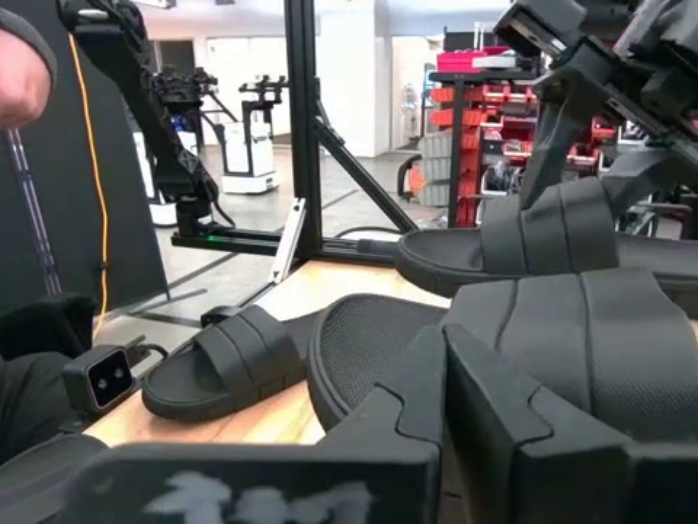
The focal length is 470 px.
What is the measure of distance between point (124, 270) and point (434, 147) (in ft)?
5.404

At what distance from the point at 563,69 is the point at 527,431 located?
0.238 metres

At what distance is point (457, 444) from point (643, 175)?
0.781 ft

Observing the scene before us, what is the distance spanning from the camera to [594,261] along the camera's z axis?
0.870 ft

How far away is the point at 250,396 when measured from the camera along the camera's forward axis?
43.1cm

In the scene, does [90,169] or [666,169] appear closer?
[666,169]

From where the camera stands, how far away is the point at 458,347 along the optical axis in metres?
0.088

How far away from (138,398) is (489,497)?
0.452m

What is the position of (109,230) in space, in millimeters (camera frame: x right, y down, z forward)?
(-1065, -141, 2206)

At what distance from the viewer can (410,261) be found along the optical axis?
0.313m

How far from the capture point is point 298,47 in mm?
686

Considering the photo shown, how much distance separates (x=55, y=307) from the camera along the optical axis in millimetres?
938

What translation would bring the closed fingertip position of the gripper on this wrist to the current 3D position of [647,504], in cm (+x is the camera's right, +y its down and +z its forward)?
(0.1, 0.0, -7.5)

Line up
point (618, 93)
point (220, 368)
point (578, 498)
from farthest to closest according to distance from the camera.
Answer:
point (220, 368) → point (618, 93) → point (578, 498)

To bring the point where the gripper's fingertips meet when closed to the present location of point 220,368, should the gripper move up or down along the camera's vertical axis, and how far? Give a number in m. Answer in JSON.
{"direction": "down", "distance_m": 0.074}

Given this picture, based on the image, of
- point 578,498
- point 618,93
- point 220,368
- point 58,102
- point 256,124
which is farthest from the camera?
point 256,124

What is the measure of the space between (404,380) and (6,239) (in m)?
2.233

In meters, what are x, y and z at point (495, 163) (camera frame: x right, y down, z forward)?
(0.690, -0.462, 2.145)

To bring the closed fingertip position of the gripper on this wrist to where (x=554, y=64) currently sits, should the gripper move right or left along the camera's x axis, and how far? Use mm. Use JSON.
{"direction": "right", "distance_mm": 92}

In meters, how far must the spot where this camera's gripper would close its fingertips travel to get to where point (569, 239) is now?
0.197

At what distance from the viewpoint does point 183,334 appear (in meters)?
2.111

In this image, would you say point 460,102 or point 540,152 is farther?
point 460,102

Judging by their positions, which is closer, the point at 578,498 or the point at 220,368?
the point at 578,498

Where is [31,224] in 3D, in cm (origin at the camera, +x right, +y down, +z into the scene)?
(-123.8, -14.6, 195.1)

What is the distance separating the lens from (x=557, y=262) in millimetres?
273

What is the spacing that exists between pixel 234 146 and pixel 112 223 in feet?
6.364

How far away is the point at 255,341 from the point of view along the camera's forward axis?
0.439 meters
